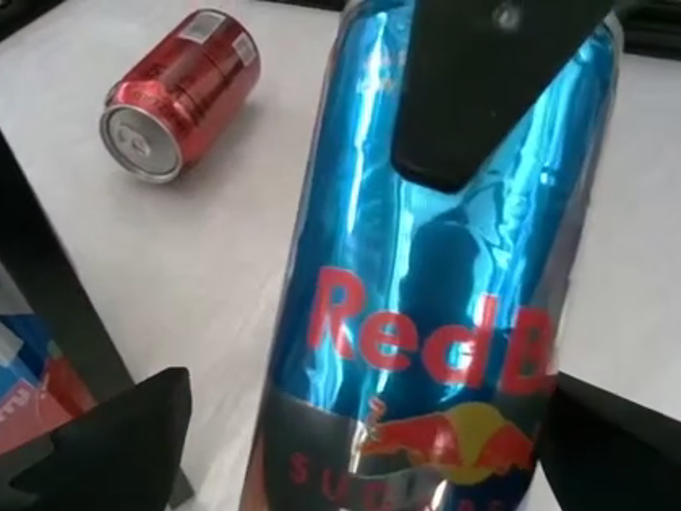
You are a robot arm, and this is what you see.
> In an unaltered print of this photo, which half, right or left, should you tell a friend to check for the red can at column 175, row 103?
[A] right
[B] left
B
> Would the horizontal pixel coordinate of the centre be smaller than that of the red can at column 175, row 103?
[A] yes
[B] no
B
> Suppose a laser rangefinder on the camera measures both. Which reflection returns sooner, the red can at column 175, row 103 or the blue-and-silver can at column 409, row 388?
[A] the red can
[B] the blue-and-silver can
B
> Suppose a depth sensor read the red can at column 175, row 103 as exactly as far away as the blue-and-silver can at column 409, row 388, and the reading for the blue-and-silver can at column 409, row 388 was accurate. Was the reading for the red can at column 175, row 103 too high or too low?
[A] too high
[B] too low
B
